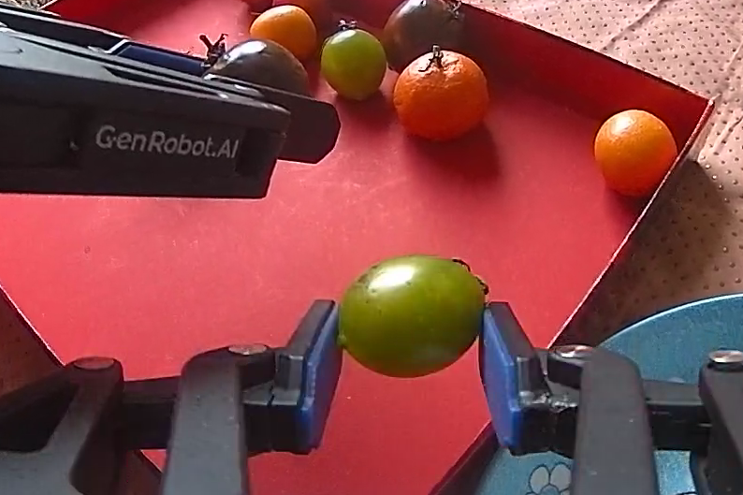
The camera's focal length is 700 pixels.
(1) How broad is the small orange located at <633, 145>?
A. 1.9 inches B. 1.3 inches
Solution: B
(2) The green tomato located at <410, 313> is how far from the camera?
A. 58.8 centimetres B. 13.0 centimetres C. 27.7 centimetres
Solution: B
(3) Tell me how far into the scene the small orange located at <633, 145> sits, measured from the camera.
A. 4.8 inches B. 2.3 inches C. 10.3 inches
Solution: C
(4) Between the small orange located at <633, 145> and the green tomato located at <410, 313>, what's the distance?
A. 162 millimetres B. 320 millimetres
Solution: A
